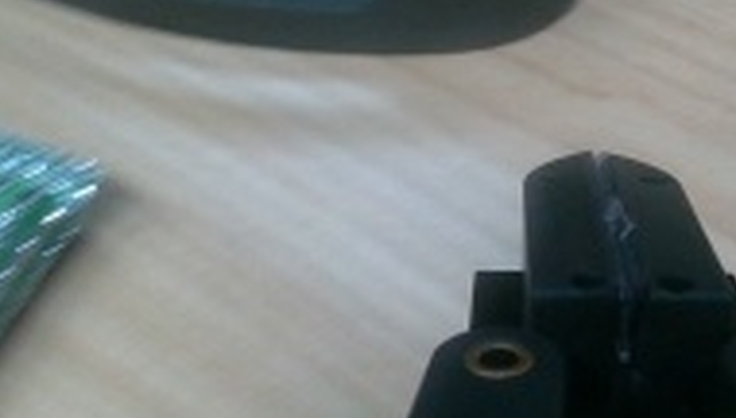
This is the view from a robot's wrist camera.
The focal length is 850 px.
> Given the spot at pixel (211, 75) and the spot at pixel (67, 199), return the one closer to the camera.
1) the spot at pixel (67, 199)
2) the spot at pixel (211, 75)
1)
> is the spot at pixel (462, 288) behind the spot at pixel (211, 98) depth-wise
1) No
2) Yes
1)
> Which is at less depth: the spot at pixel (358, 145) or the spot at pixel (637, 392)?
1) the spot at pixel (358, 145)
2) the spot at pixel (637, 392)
2)
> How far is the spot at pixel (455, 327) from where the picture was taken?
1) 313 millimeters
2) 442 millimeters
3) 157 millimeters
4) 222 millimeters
3)
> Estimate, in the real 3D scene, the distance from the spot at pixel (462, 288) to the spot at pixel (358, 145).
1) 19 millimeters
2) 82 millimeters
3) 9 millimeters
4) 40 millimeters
4)
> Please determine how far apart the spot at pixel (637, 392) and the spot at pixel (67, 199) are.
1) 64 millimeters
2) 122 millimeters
2)
